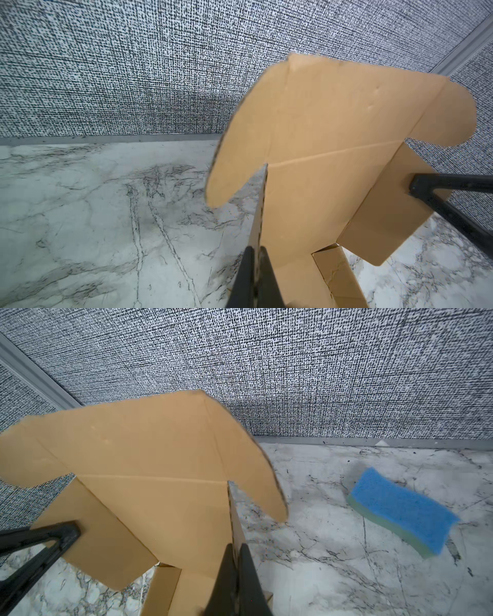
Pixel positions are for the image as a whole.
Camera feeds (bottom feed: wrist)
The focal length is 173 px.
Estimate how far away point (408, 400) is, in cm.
29.3
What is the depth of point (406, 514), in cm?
23.0
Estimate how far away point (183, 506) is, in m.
0.122
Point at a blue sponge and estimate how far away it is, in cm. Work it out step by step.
Location: (400, 511)
Endpoints: (390, 530), (414, 492)
Size in pixels = √((414 - 390)² + (530 - 492)²) = 45 px
Actual size ≈ 6.0 cm
Depth = focal length × actual size / size in pixels = 173 × 6.0 / 45 = 23.1 cm
